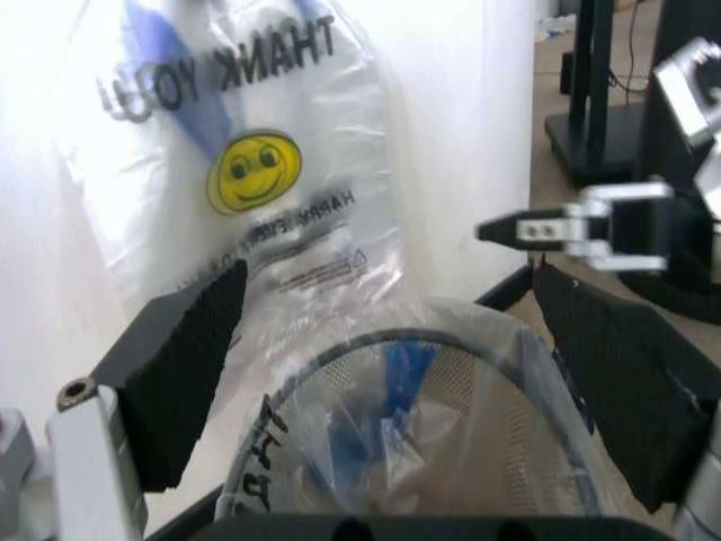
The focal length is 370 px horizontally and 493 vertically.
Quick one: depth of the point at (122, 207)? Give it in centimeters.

31.3 cm

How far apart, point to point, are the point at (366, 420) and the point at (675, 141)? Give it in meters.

0.623 m

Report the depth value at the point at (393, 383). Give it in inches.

13.3 in

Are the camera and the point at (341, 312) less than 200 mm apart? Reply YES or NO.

NO

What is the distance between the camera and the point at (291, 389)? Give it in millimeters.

308 mm

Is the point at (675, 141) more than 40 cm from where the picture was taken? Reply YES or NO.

YES

